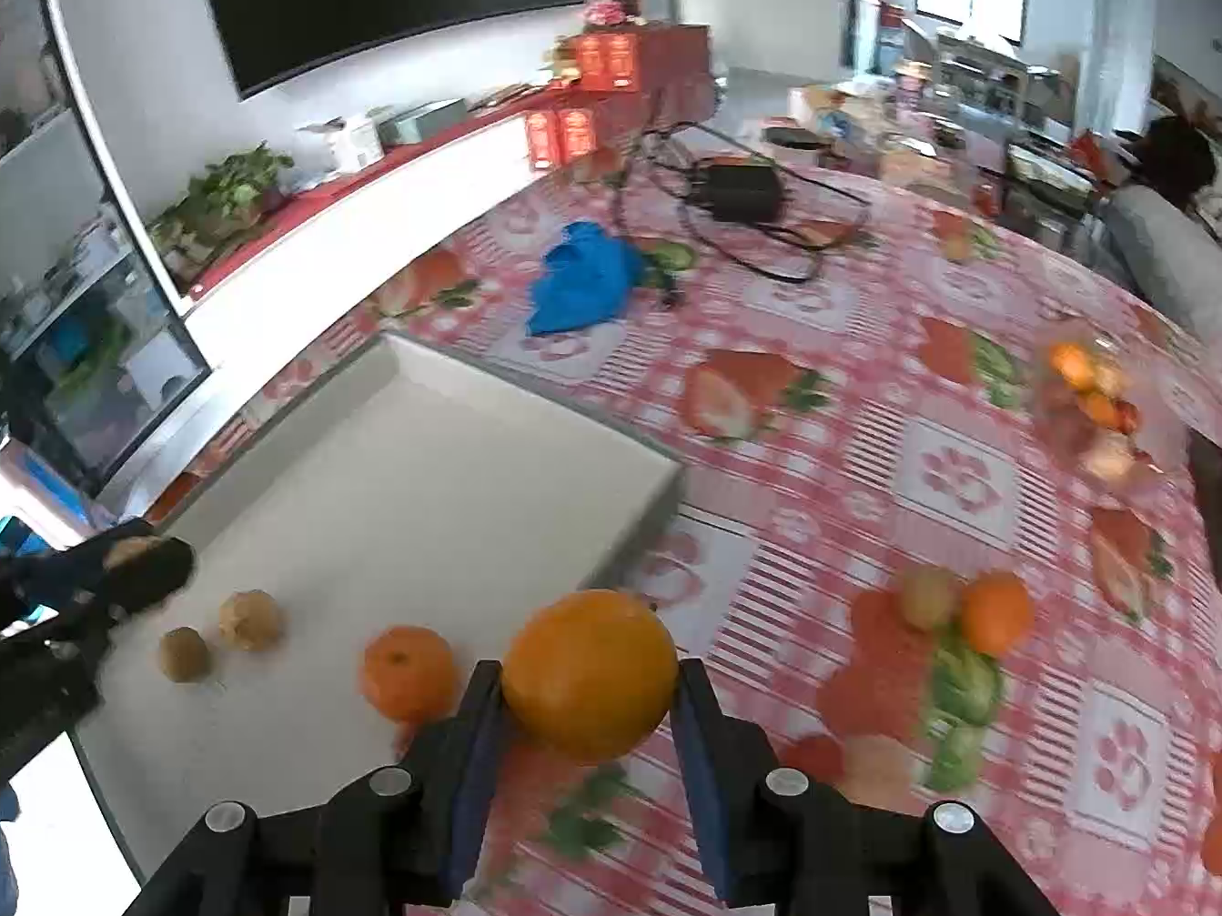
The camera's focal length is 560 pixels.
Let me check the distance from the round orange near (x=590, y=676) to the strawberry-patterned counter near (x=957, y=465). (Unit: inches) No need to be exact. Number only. 10
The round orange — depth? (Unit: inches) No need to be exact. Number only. 4
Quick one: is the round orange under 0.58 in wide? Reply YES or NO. NO
